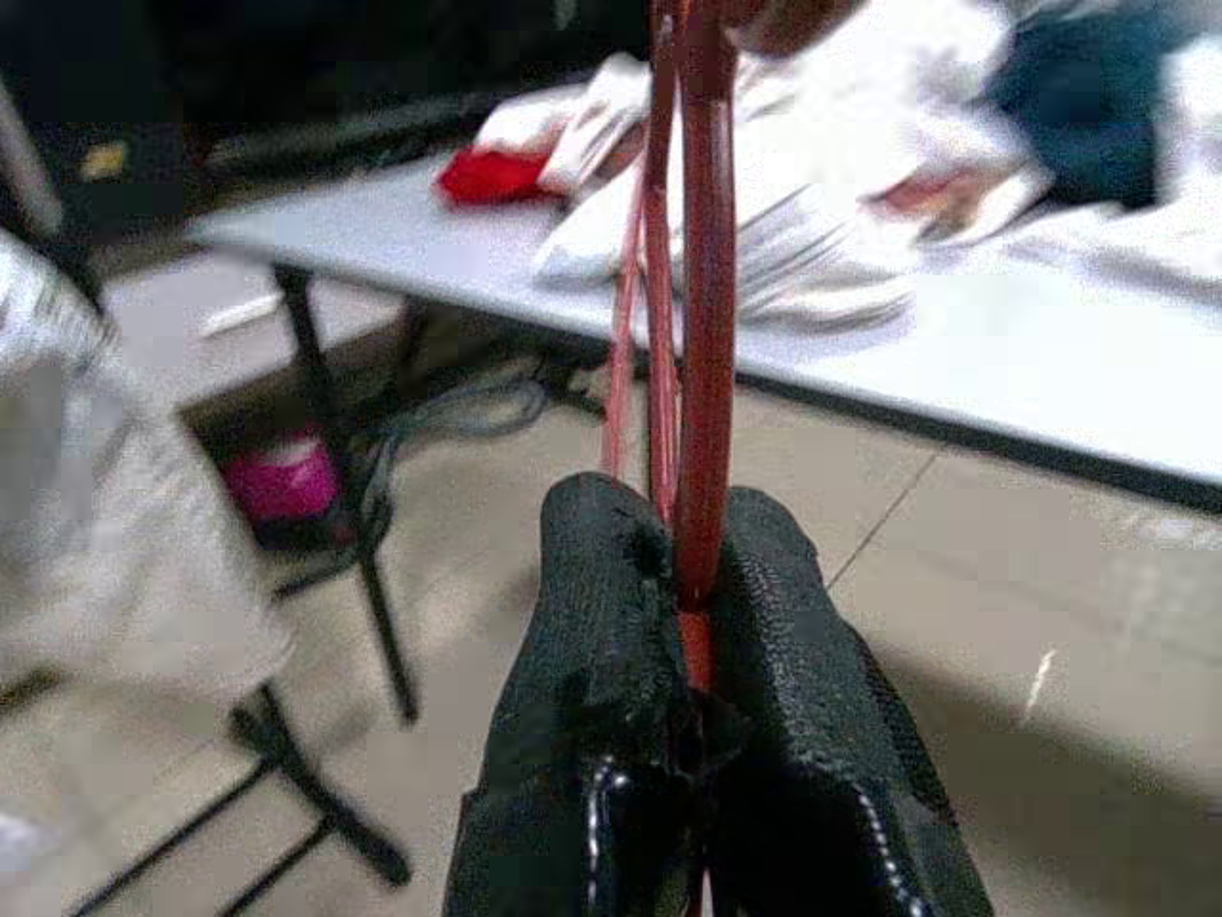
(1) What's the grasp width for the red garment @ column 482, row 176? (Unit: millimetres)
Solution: Maybe 43 mm.
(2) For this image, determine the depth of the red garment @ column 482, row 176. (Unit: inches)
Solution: Roughly 27.1 in from the viewpoint.
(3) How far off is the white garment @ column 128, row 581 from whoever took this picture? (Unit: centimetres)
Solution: Depth: 60.9 cm.
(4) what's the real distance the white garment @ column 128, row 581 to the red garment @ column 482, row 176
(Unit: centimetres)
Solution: The distance is about 44.1 cm.
